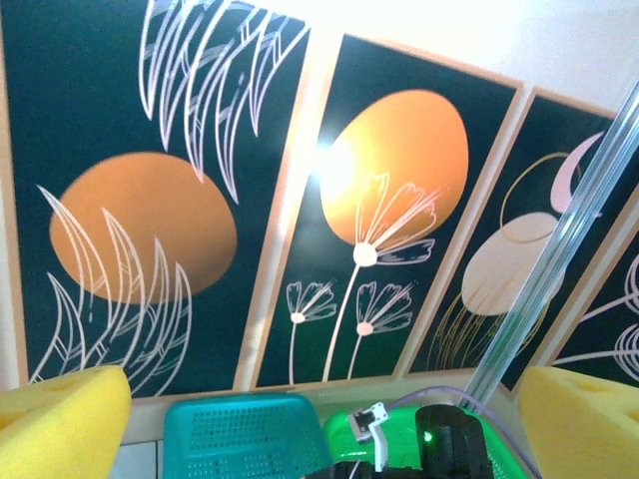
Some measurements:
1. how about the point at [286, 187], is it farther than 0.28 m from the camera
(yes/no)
Yes.
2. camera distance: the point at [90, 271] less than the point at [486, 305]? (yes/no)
Yes.
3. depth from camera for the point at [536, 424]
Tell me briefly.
Looks like 0.088 m.
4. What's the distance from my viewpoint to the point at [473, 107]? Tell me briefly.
Around 0.603 m.
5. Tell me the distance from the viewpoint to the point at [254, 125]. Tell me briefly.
The camera is 0.506 m from the point at [254, 125].
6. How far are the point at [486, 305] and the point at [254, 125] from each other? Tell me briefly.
My estimate is 0.640 m.
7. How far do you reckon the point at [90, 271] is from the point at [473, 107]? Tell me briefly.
The distance is about 0.603 m.
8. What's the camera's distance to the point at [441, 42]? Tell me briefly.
Close to 0.537 m.
